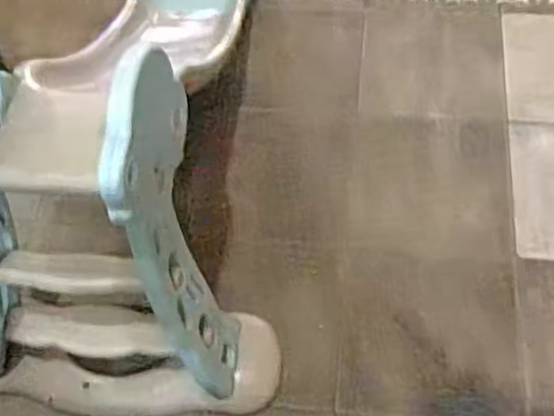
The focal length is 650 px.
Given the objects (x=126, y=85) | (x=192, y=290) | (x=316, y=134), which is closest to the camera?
(x=126, y=85)

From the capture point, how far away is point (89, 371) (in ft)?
4.70

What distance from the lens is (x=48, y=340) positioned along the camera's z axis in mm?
1444

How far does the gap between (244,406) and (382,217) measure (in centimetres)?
57.8

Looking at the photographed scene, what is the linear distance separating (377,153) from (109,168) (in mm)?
932

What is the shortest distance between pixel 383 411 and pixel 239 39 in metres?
1.07

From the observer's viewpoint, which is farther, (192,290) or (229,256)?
(229,256)

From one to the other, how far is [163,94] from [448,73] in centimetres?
99.1

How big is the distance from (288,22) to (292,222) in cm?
61.7

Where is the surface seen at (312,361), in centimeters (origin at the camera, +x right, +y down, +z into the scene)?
(7.9, 34.3, 146.1)

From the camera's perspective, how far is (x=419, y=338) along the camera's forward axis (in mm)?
1472

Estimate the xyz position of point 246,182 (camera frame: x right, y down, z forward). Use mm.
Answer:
(-80, -67, 1689)

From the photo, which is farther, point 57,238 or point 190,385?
point 57,238

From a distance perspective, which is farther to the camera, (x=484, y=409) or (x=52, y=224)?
(x=52, y=224)

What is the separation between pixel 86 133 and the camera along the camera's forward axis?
1206 mm

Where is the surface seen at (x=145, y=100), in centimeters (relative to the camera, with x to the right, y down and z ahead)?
(-20.4, -16.8, 101.3)

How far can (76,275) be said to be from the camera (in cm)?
130.1

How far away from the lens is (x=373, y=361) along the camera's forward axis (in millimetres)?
1446

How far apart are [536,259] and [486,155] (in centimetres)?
31.7

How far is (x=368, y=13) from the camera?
6.152 ft

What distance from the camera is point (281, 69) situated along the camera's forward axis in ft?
5.94

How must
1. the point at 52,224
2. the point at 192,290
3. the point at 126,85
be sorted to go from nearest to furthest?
the point at 126,85 → the point at 192,290 → the point at 52,224

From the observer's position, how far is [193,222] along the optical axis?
1638mm
